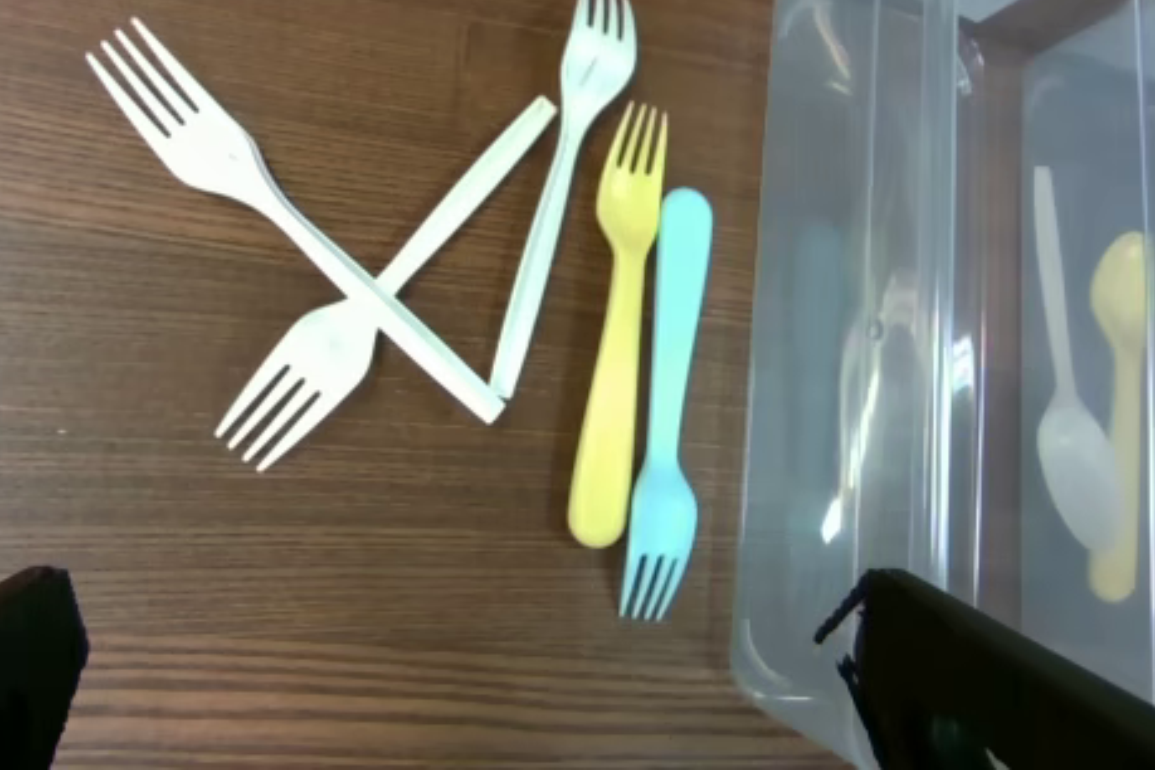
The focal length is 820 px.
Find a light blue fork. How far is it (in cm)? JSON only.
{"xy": [663, 527], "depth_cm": 28.3}
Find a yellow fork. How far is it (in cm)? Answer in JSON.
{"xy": [630, 182], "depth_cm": 30.3}
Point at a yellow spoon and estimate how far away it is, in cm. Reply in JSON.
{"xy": [1121, 267], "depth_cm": 34.3}
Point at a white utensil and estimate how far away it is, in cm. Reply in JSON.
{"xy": [602, 49], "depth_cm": 30.0}
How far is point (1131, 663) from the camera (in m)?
0.334
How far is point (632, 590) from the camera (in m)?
0.283
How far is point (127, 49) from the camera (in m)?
0.265
